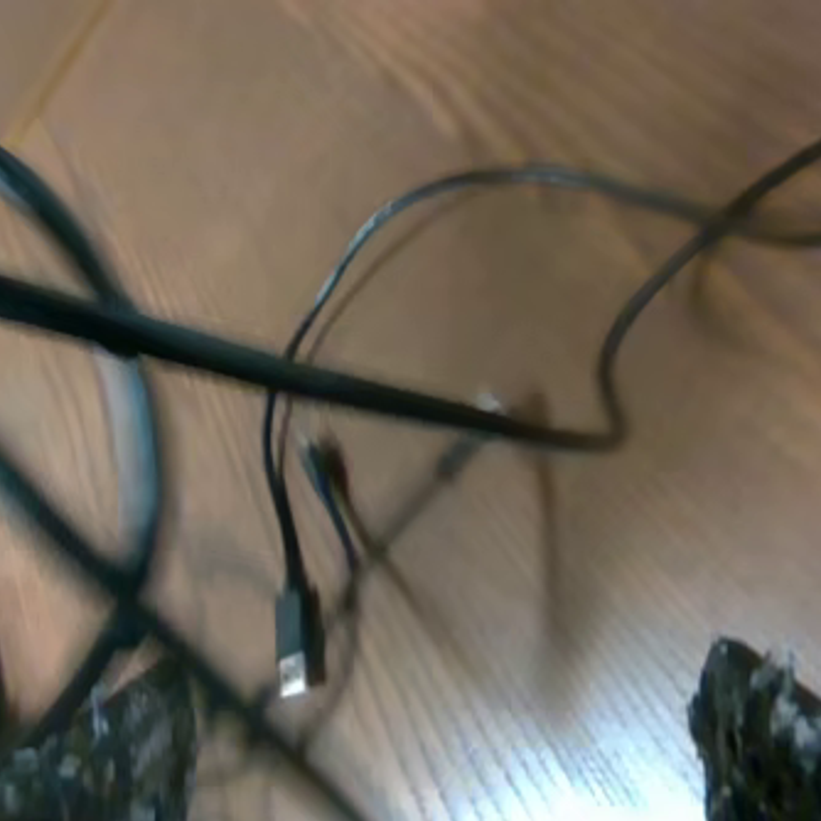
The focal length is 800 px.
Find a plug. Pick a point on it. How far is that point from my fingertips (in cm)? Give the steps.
Where the fingertips would meet: at (423, 732), depth ~ 9.5 cm
Plug: at (298, 610), depth ~ 32.1 cm
Ahead = object depth - fingertip depth = 32.1 - 9.5 = 22.6 cm
Right of the fingertips ~ -5.1 cm
Down from the fingertips ~ 3.4 cm
Straight-line distance = sqrt(ahead**2 + right**2 + down**2) = sqrt(22.6**2 + (-5.1)**2 + 3.4**2) = 23.4 cm
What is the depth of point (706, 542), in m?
0.23
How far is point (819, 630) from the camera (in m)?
0.21
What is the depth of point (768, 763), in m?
0.07
